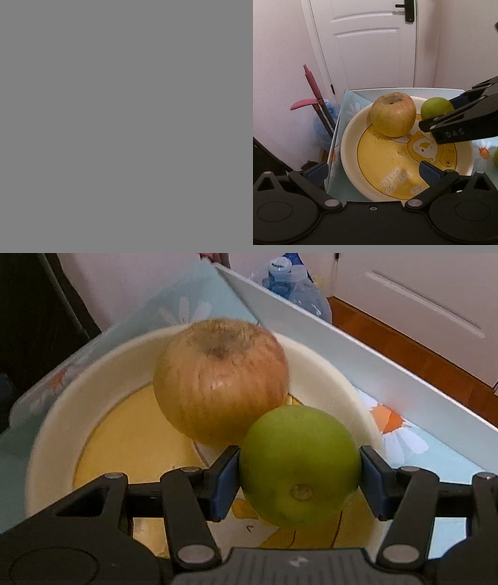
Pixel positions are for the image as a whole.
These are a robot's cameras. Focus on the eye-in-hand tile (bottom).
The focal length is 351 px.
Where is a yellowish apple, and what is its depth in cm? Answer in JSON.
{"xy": [220, 380], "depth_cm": 15.9}
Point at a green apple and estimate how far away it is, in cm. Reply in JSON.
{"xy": [300, 465], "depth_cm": 11.4}
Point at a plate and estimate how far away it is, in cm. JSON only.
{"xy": [58, 420], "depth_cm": 17.8}
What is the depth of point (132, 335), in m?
0.22
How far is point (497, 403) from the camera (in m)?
1.15
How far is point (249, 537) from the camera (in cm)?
16.9
